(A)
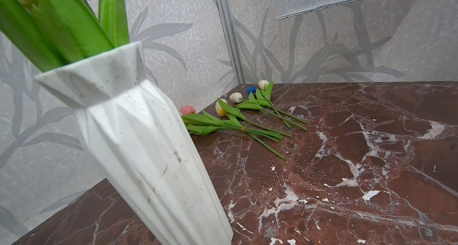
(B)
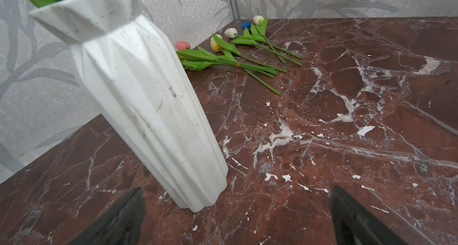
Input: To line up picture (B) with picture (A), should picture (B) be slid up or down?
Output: down
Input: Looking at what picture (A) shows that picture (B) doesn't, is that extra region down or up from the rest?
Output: up
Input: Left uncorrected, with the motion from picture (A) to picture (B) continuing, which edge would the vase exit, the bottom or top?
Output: top
